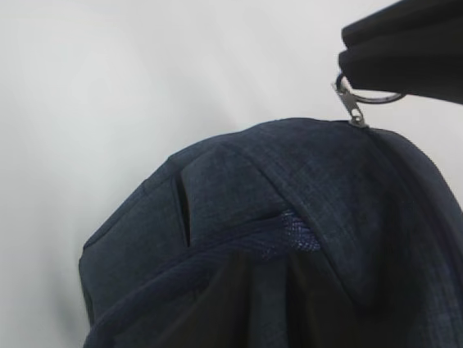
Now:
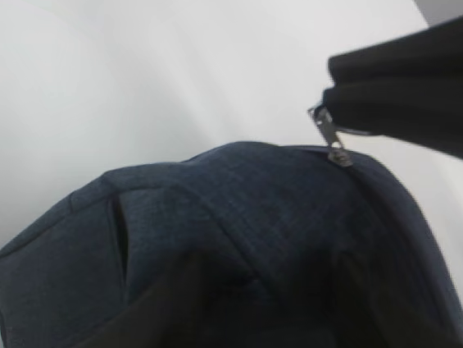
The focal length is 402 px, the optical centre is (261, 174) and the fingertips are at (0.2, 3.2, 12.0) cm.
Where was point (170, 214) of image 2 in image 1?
[220, 166]
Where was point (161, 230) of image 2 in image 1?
[214, 179]
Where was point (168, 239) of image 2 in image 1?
[220, 185]
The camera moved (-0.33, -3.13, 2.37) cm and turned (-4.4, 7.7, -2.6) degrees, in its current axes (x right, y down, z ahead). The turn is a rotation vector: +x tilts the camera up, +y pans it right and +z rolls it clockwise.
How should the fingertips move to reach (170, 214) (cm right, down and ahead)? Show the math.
Match in image 1: (220, 166)
Lens distortion: small
Without the rotation = (220, 166) rotated by (4.4, -7.7, 2.6) degrees = (165, 131)
Shift in y = 131 - 214 = -83 px
Pixels from centre = 131 - 174 = -43 px
Depth = (focal length · move down - pixels from centre · move ahead) / shift = (402 · (-3.13) - (-43) · 2.37) / (-83) = (-1258.26 - (-101.91)) / (-83) = -1156.35 / (-83) = 13.9 cm
Right of the camera = (x - centre x) · depth / focal length = (170 - 261) · 13.9 / 402 = -3.1 cm
Down from the camera = (y - centre y) · depth / focal length = (214 - 174) · 13.9 / 402 = 1.4 cm
From the fingertips = (right, down, depth) - fingertips = (-3.1, 1.4, 13.9) - (0.2, 3.2, 12.0) = (-3.3, -1.8, 1.9) cm
Between the fingers? no
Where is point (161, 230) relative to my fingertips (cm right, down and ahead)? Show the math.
Match in image 1: (214, 179)
Lens distortion: small
Without the rotation = (214, 179) rotated by (4.4, -7.7, 2.6) degrees = (158, 144)
Shift in y = 144 - 230 = -86 px
Pixels from centre = 144 - 174 = -30 px
Depth = (focal length · move down - pixels from centre · move ahead) / shift = (402 · (-3.13) - (-30) · 2.37) / (-86) = (-1258.26 - (-71.1)) / (-86) = -1187.16 / (-86) = 13.8 cm
Right of the camera = (x - centre x) · depth / focal length = (161 - 261) · 13.8 / 402 = -3.4 cm
Down from the camera = (y - centre y) · depth / focal length = (230 - 174) · 13.8 / 402 = 1.9 cm
From the fingertips = (right, down, depth) - fingertips = (-3.4, 1.9, 13.8) - (0.2, 3.2, 12.0) = (-3.6, -1.3, 1.8) cm
Between the fingers? no
